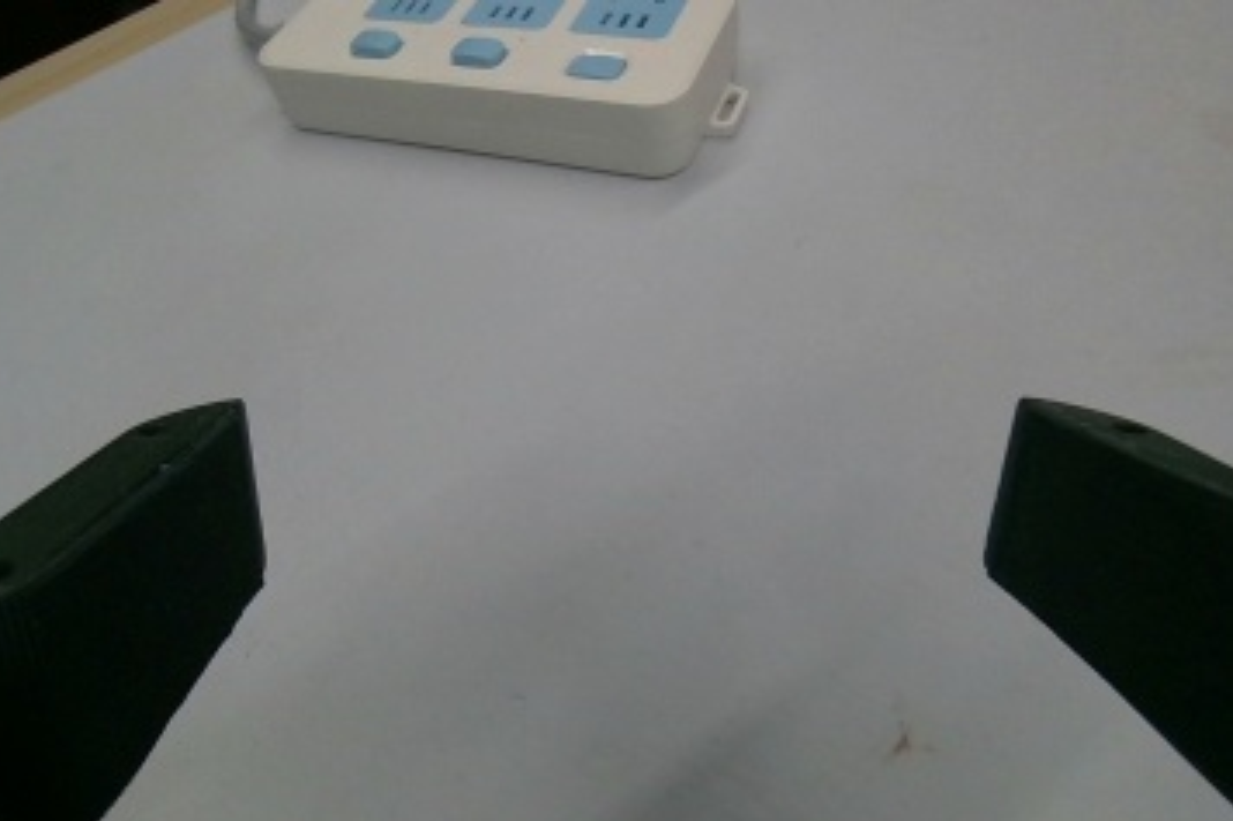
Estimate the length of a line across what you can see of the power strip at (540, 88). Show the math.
Physical size ≈ 17.0 cm
Edges: (271, 88), (739, 88)
Size in the image = 739 − 271 = 468 px
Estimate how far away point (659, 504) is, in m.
0.181
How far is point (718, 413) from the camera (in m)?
0.192
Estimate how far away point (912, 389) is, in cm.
18.6
